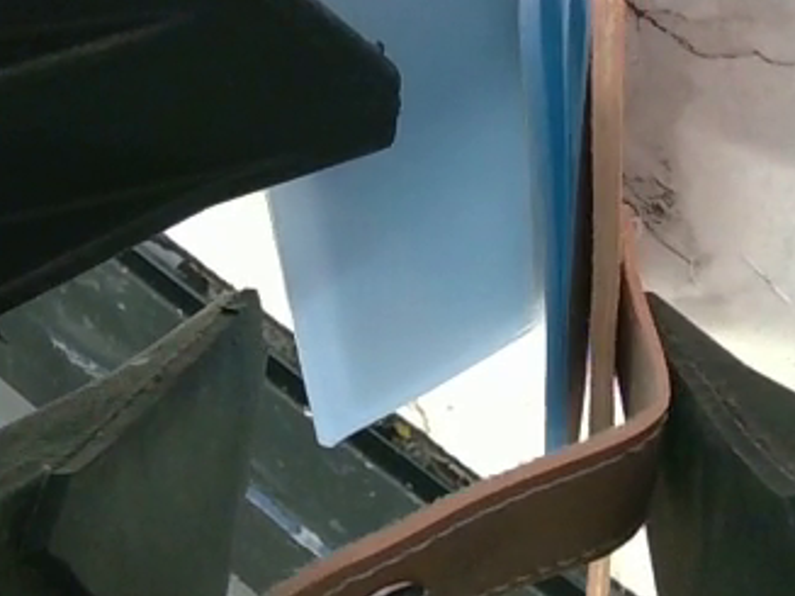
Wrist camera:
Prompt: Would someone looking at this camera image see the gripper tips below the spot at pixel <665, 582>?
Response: no

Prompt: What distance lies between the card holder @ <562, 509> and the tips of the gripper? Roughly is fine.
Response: 5 cm

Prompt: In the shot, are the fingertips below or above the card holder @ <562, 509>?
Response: above

